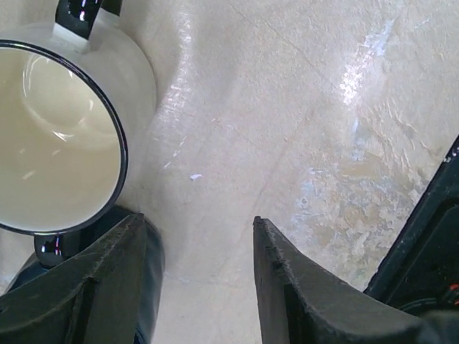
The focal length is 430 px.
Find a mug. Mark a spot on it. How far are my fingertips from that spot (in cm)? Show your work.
Where the fingertips would meet: pixel (198, 225), depth ≈ 14.8 cm
Mug: pixel (36, 101), depth ≈ 25.8 cm
Forward = object depth - fingertip depth = 25.8 - 14.8 = 11.0 cm
Right of the fingertips ≈ -10.4 cm
Down from the fingertips ≈ -5.6 cm
Straight-line distance = sqrt(forward^2 + right^2 + down^2) = sqrt(11.0^2 + (-10.4)^2 + (-5.6)^2) = 16.1 cm
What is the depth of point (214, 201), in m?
0.285
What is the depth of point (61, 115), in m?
0.262
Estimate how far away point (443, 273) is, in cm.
29.1
